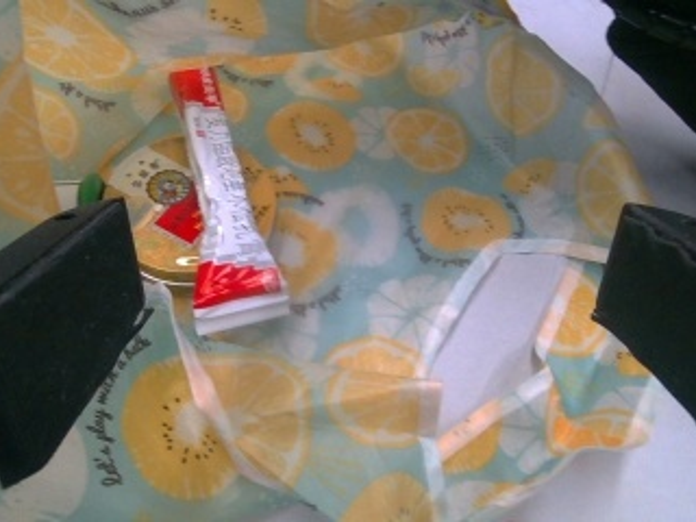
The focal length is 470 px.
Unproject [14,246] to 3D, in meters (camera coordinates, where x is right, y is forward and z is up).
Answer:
(-0.049, 0.068, 0.002)

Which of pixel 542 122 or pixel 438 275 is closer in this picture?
pixel 438 275

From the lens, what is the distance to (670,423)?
0.217 metres

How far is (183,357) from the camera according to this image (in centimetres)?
15.7

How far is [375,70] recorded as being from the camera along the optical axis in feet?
0.948

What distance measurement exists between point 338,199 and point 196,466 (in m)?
0.139

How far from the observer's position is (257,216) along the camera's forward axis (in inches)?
7.80

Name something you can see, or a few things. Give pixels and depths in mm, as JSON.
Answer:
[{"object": "sachet", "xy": [222, 201], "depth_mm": 174}]

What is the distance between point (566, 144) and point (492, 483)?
165mm

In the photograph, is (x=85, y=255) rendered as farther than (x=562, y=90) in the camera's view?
No

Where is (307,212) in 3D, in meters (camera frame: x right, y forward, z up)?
(-0.020, 0.232, 0.024)

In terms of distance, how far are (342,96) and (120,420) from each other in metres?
0.206

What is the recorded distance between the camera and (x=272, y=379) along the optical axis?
0.519ft

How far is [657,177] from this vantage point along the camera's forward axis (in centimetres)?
30.3

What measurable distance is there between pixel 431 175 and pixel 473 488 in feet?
0.506

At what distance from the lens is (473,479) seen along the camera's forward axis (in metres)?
0.179

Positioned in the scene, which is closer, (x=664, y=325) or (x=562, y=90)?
(x=664, y=325)

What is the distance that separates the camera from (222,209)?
172mm
